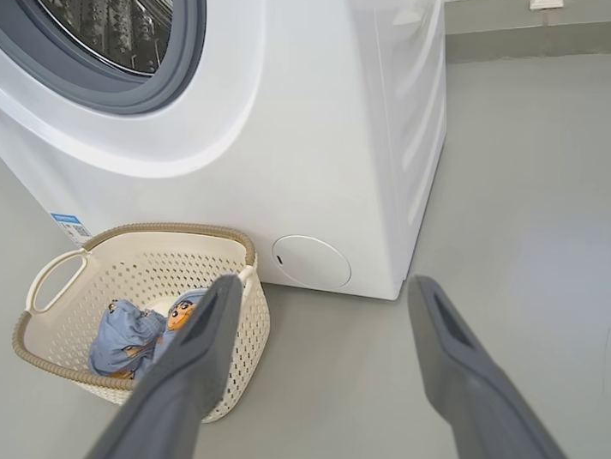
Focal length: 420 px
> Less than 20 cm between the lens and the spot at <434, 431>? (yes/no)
no
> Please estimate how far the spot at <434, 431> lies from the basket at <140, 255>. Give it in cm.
44.7 cm
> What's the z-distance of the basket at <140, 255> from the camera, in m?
0.617 m
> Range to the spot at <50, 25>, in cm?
50.1 cm
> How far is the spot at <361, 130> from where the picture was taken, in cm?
36.0 cm
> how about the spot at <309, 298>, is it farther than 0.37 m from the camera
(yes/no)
yes
